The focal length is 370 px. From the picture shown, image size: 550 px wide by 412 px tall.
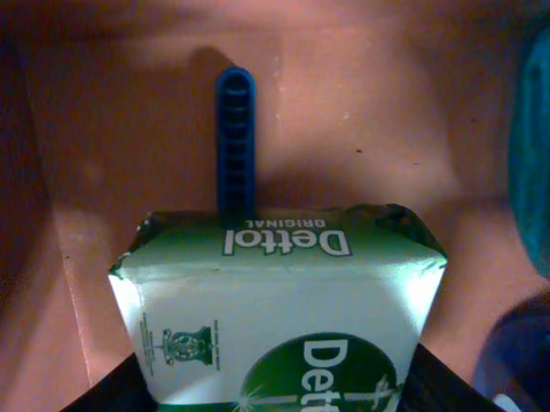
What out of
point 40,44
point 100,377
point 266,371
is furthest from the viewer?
point 100,377

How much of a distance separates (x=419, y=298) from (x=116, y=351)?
11.6 centimetres

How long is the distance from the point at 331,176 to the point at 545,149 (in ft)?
0.20

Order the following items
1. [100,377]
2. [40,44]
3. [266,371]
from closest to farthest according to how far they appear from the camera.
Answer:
1. [266,371]
2. [40,44]
3. [100,377]

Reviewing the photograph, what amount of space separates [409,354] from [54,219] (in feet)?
0.37

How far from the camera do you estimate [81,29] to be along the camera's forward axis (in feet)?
0.35

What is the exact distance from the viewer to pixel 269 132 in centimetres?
11.6

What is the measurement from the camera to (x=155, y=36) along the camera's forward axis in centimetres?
10.9

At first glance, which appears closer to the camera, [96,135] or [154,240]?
[154,240]

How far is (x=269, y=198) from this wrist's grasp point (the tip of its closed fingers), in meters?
0.04

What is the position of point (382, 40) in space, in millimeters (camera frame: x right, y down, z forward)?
(32, -49, 110)

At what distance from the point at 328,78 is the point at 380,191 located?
0.04 metres

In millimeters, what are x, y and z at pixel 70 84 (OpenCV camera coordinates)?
(-61, -36, 112)

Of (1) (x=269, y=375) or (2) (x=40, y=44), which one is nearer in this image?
(1) (x=269, y=375)

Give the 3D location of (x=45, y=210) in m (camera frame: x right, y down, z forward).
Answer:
(-0.072, 0.001, 0.118)

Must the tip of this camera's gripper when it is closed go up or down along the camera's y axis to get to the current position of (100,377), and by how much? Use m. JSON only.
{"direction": "down", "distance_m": 0.029}

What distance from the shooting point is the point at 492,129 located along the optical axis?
4.58 inches

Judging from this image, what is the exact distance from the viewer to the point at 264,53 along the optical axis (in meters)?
0.11

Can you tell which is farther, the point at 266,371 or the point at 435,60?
the point at 435,60

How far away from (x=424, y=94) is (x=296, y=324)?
87 mm

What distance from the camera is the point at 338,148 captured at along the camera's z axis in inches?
4.62

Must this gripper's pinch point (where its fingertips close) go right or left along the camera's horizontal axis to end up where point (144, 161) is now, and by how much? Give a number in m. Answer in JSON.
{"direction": "left", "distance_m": 0.042}

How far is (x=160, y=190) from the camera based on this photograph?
0.12m

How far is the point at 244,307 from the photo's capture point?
0.06 m

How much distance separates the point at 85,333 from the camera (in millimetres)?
132

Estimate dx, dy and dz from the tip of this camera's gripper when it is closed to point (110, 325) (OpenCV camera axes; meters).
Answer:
(-0.059, 0.008, 0.036)

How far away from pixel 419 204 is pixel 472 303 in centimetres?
4.3
